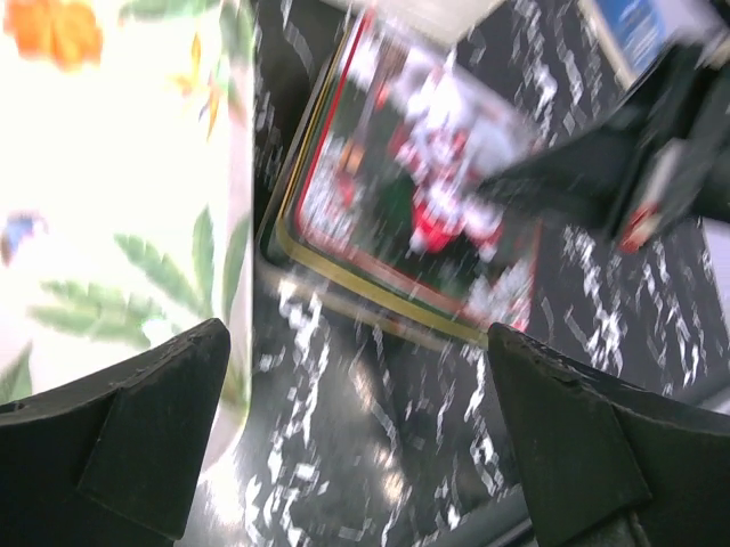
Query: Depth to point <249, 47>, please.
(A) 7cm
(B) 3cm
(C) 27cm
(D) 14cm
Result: (C)
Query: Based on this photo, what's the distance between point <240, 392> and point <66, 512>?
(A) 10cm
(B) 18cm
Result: (B)
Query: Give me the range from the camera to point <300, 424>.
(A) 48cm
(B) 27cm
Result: (B)
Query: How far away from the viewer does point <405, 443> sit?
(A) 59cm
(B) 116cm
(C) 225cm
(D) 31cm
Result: (D)
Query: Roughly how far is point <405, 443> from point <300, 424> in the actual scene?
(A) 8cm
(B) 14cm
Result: (A)
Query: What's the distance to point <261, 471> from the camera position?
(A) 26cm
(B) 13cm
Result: (A)
